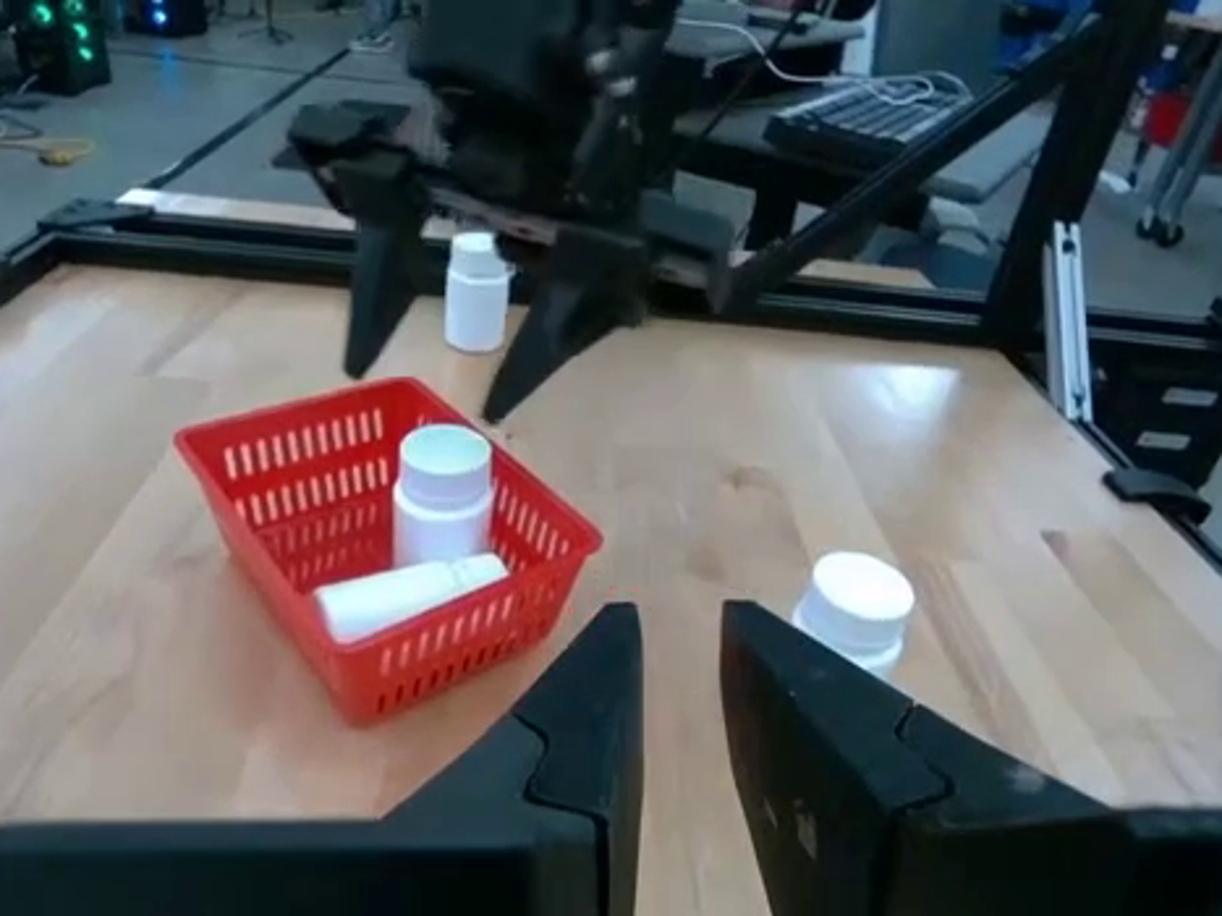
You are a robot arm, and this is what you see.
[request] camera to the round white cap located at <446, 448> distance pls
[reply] 340 mm
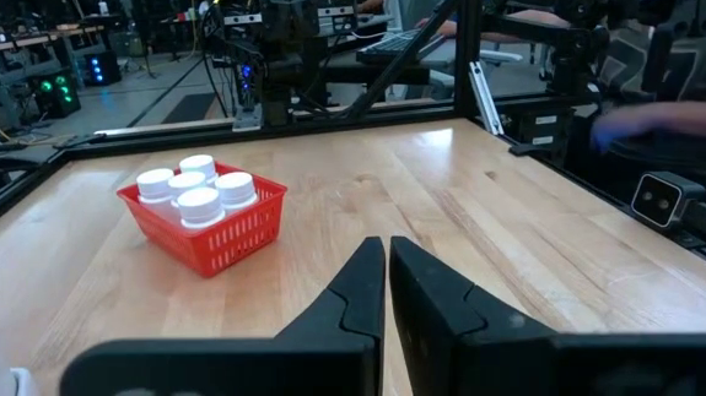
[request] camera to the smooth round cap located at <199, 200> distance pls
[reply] 357 mm
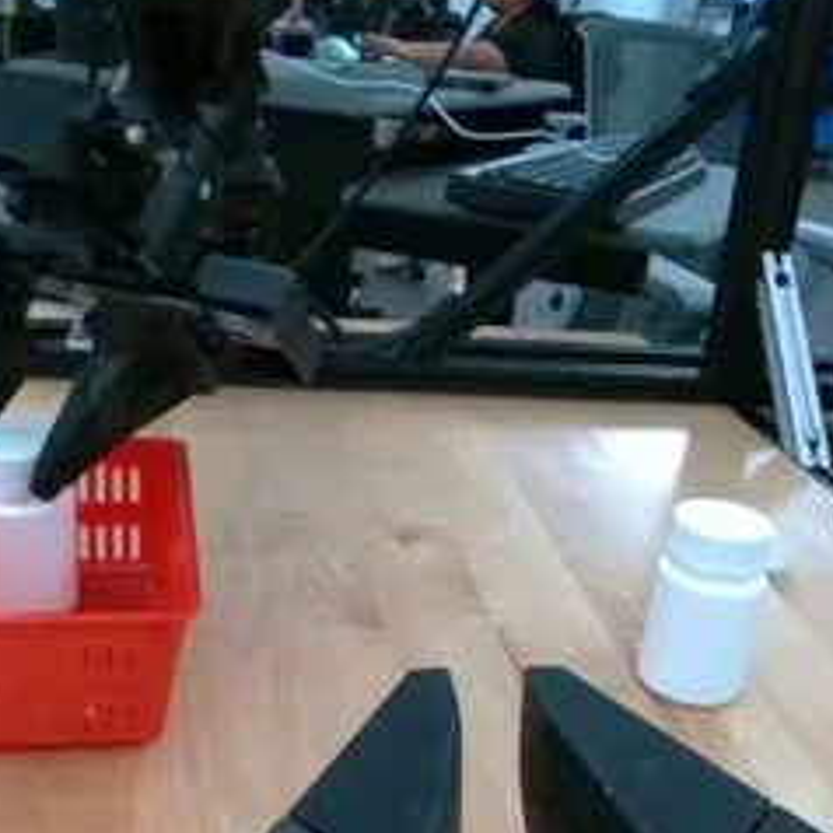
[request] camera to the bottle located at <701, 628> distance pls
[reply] 416 mm
